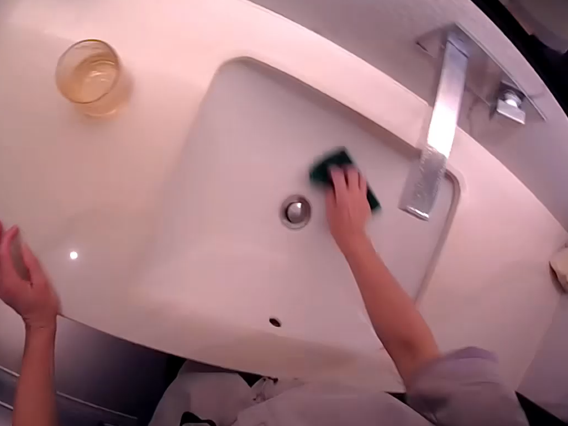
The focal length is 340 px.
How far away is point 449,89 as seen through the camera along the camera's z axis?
1.051 feet

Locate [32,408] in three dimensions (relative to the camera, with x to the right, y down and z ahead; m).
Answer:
(-0.285, 0.238, 0.267)

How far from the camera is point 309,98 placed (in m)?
0.55

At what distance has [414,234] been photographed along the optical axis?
0.60 meters

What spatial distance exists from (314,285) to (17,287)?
490 millimetres

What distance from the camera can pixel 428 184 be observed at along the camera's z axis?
0.32 meters

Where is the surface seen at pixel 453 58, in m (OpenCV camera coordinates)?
(0.195, -0.167, 0.317)

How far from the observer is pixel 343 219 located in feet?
1.84

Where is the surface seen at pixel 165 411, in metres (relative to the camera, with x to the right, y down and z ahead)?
(-0.171, 0.307, 0.432)

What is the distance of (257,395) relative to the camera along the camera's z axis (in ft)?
1.42

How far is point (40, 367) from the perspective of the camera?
0.991ft

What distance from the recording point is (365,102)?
462mm

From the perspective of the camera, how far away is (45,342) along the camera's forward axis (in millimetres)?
327
